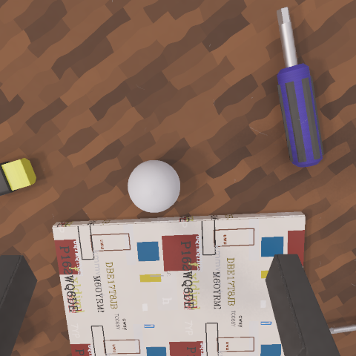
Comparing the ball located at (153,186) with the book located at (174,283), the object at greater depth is the book.
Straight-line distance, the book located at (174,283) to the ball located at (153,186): 0.099 m.
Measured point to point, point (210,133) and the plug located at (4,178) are 0.165 m apart.
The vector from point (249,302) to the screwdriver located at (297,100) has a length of 0.170 m.
